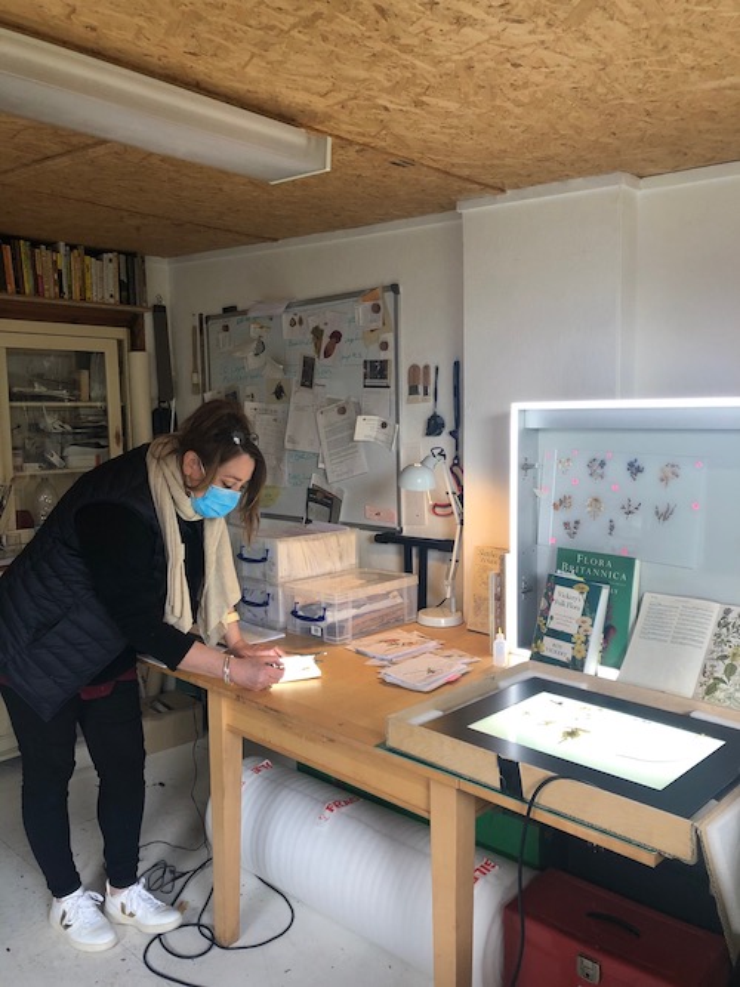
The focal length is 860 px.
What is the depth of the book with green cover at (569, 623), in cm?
210.2
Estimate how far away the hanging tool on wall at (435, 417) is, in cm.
277.5
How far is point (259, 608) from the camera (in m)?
2.648
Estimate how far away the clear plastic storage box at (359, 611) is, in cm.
255.1
